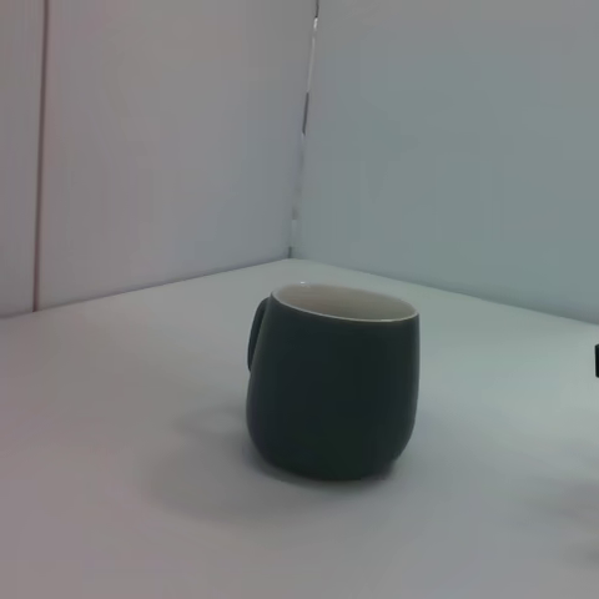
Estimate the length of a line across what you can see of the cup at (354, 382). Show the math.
Physical size: about 9.2 cm
Endpoints: (249, 379), (418, 385)
Size in the image = sqrt((418 - 249)^2 + (385 - 379)^2) = 169 px
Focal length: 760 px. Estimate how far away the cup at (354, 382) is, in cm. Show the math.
Distance from the camera = focal length * physical size / size in the image = 760 * 9.2 / 169 = 41.4 cm
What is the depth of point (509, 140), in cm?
85.5
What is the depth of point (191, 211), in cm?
75.6
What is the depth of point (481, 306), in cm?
84.8
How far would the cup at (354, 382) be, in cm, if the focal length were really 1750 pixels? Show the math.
Distance from the camera = focal length * physical size / size in the image = 1750 * 9.2 / 169 = 95.3 cm
